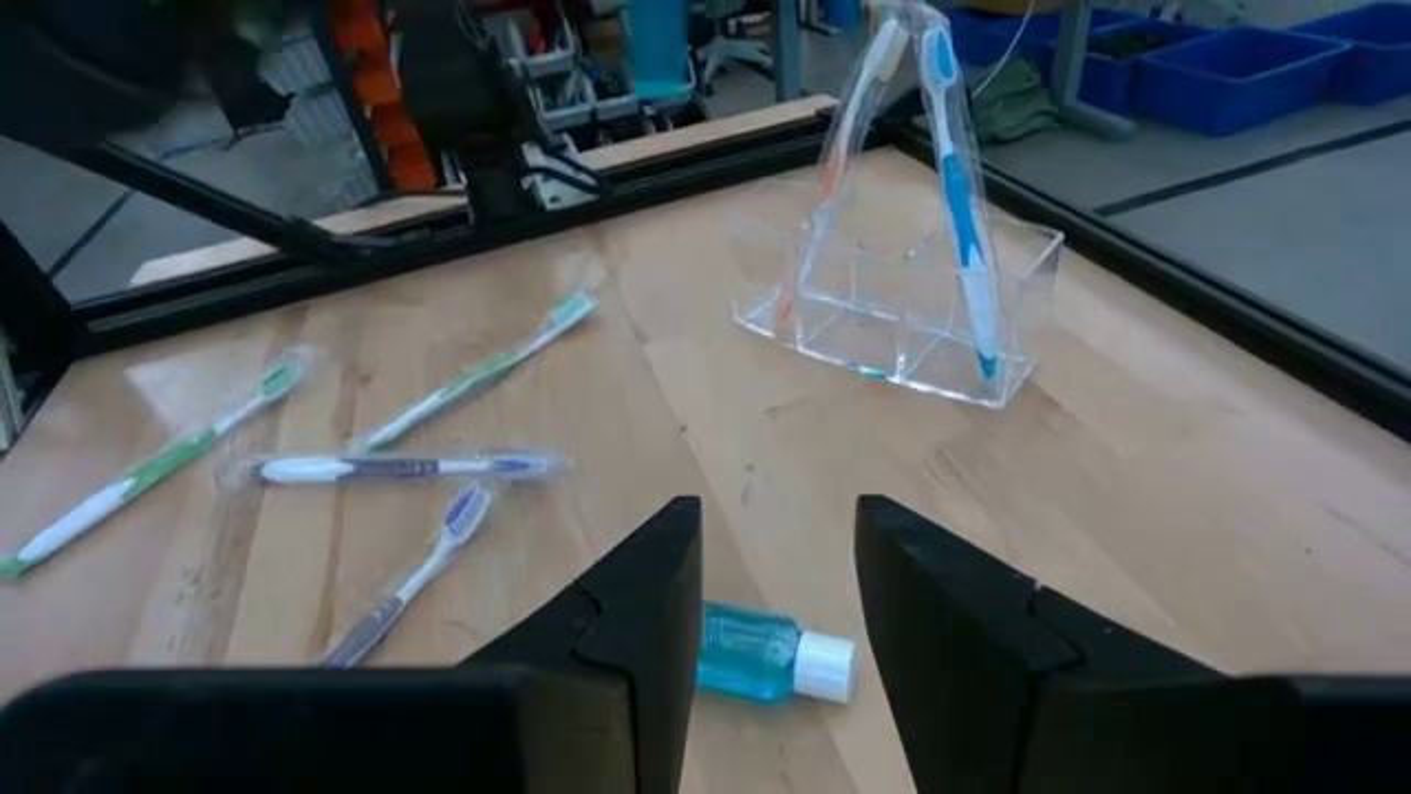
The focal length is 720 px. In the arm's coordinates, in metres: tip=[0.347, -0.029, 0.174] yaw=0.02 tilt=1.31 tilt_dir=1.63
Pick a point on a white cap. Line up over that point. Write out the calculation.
White cap: at (825, 671)
Where the gripper would land: below the image
Gap right in the image ≈ 0.006 m
Gap up in the image ≈ 0.074 m
Image right, in the arm's axes = (cos(yaw), sin(yaw)) = (cos(0.02), sin(0.02)) = (1.000, 0.020)
Image up, in the arm's axes = (-sin(yaw), cos(yaw)) = (-0.020, 1.000)
Move = gap right * image right + gap up * image up = 0.006 * (1.000, 0.020) + 0.074 * (-0.020, 1.000) = (0.005, 0.074) m
New position = tip + move = (0.347, -0.029) + (0.005, 0.074) = (0.352, 0.045) m
Distance to move = sqrt(0.005^2 + 0.074^2) = 0.074 m
Lined up before moving (within 0.02 m)? 0.074 >= 0.02, so no
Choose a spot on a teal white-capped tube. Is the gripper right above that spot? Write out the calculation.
Teal white-capped tube: at (766, 662)
Where the gripper would land: below the image
Gap right in the image ≈ -0.015 m
Gap up in the image ≈ 0.078 m
Image right, in the arm's axes = (cos(yaw), sin(yaw)) = (cos(0.02), sin(0.02)) = (1.000, 0.020)
Image up, in the arm's axes = (-sin(yaw), cos(yaw)) = (-0.020, 1.000)
Move = gap right * image right + gap up * image up = -0.015 * (1.000, 0.020) + 0.078 * (-0.020, 1.000) = (-0.017, 0.078) m
New position = tip + move = (0.347, -0.029) + (-0.017, 0.078) = (0.330, 0.049) m
Distance to move = sqrt((-0.017)^2 + 0.078^2) = 0.080 m
Lined up (within 0.02 m)? 0.080 >= 0.02, so no
